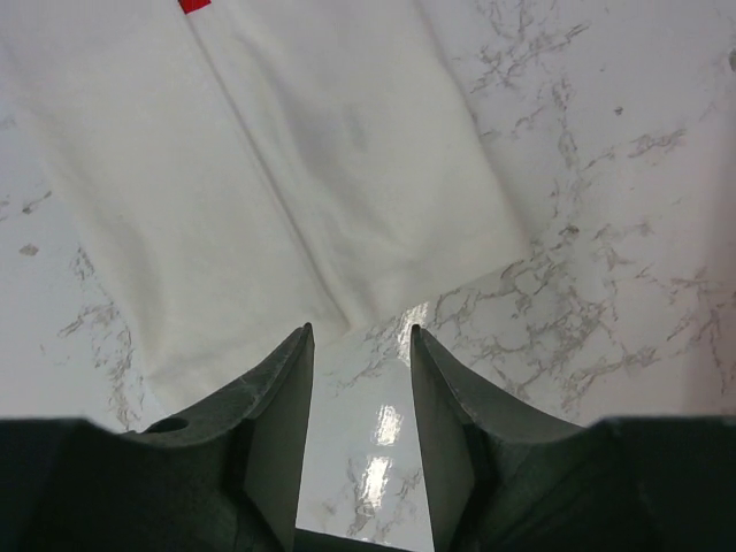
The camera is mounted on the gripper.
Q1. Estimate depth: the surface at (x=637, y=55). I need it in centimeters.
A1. 28.2 cm.

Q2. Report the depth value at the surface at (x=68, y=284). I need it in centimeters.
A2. 27.9 cm.

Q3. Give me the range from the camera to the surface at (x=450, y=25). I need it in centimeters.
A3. 27.7 cm.

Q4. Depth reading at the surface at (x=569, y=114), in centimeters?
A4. 28.3 cm.

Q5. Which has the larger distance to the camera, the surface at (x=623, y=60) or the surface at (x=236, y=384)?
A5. The surface at (x=623, y=60).

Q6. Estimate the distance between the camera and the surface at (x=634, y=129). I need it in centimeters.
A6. 28.5 cm.

